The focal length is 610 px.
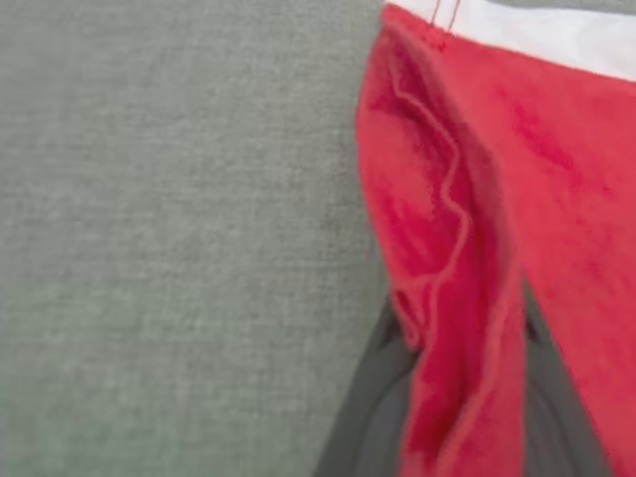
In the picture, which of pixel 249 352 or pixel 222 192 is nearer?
pixel 249 352

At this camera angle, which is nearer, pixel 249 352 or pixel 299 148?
pixel 249 352

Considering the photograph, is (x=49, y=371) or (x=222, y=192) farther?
(x=222, y=192)

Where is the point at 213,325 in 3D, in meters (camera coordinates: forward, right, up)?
(0.125, -0.019, -0.017)

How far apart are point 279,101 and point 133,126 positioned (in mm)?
35

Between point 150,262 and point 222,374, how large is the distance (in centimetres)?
3.0

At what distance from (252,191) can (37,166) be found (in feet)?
0.16

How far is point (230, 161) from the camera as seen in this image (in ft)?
0.49

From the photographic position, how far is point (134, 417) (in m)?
0.12

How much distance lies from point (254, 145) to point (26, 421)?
7.1cm

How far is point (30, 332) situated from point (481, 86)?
118 millimetres

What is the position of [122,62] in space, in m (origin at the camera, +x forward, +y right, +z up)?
(0.173, -0.050, 0.047)

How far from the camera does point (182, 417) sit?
11.5 centimetres

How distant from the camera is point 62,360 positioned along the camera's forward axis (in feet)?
0.41

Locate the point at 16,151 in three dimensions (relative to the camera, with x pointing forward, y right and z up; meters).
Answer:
(0.157, -0.067, 0.020)

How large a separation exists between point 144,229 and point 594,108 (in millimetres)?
117

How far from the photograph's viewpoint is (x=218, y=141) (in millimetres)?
153

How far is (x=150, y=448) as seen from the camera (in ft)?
0.37

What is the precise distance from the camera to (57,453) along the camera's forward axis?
4.52 inches

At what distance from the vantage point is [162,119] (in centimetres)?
15.9

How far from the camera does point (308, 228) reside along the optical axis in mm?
135
